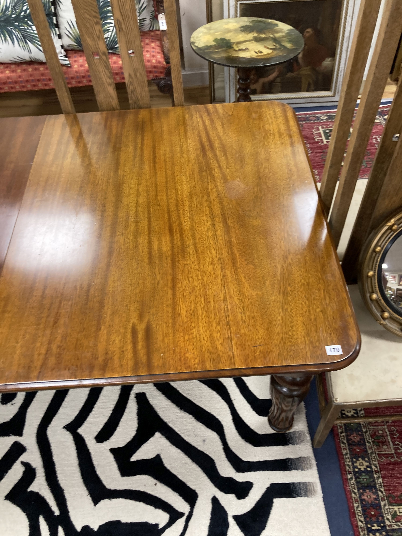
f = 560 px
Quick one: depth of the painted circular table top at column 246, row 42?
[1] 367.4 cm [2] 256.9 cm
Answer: 2
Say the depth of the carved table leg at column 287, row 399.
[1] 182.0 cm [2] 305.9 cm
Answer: 1
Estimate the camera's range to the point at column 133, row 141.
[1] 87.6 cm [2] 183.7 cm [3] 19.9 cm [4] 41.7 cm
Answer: 2
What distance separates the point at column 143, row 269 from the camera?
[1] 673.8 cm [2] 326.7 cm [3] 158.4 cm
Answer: 3
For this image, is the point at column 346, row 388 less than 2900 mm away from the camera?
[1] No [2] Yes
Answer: 2
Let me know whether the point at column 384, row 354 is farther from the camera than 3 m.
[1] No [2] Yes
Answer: 1
